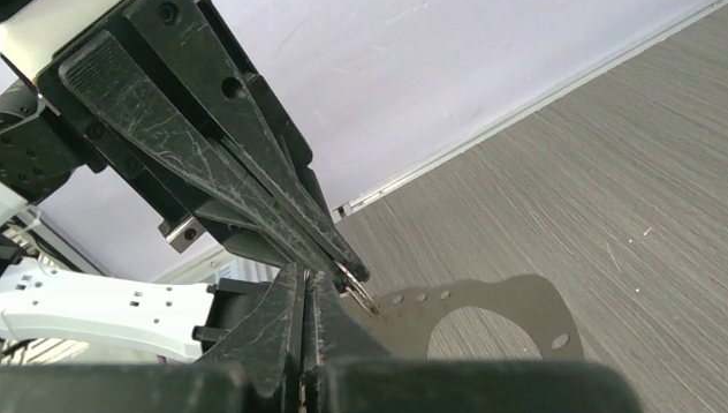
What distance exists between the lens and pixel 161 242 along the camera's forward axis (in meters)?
0.740

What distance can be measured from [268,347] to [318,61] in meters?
0.610

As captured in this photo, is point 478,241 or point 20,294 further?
point 478,241

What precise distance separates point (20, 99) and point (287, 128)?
0.160m

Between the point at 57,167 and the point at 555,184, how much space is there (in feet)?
1.616

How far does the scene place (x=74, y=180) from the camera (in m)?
0.649

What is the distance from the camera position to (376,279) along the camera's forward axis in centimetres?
58.3

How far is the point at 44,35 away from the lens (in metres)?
0.156

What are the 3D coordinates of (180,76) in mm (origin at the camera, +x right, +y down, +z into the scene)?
(-63, -44, 166)

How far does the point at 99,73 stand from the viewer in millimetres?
156

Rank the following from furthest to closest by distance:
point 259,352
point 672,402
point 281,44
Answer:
point 281,44 > point 672,402 > point 259,352

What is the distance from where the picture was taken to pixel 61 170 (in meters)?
0.271

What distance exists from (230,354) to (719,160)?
0.565m

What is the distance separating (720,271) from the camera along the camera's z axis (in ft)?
1.418

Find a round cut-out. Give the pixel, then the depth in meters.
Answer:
[497, 297], 0.500 meters

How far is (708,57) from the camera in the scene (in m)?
0.619

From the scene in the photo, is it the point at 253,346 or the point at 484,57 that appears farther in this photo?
the point at 484,57

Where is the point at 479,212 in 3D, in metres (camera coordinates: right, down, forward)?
(0.132, 0.008, 0.591)
